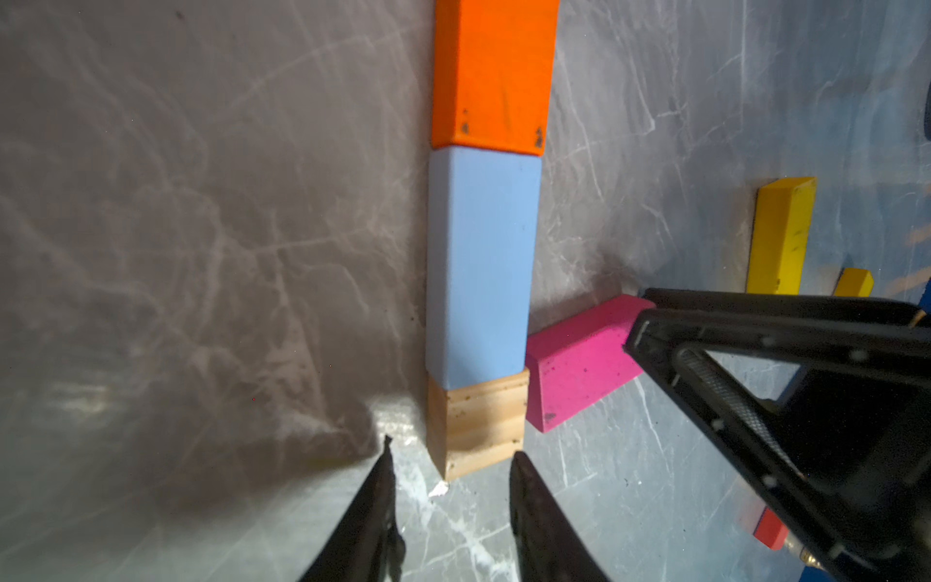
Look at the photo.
[request] How far ahead, along the approach direction, is the light blue block seen at (484, 261) from the gripper fingers?
[reply] about 1.9 cm
[request] Do you need to move left to be aligned with the yellow block seen at (780, 237)?
[reply] no
[request] How far across, left or right, is the light blue block seen at (484, 261) from the jaws?
[reply] right by 0.8 cm
[request] Quick check: fingertips to the plain wood cube seen at (479, 423), along the approach axis, how far?
[reply] about 0.9 cm
[request] how much the gripper must go left-right, up-down and front-back for touching the orange block seen at (493, 75)?
[reply] right by 0.9 cm, up by 9.5 cm, forward by 2.9 cm
